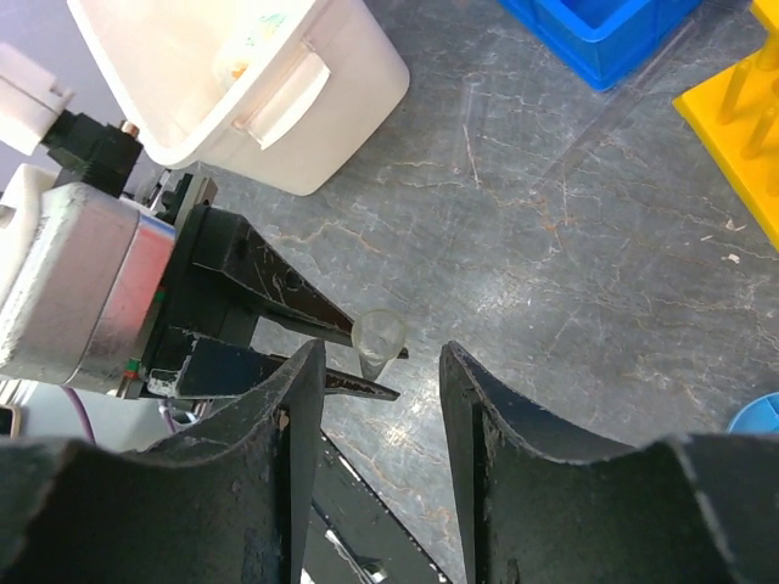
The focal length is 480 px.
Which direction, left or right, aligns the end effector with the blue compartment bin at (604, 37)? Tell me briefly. I'm going with right.
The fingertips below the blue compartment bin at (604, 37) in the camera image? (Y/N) Y.
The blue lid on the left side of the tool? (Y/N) N.
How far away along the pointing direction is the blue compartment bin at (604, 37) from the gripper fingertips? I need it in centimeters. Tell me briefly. About 26.4 cm.
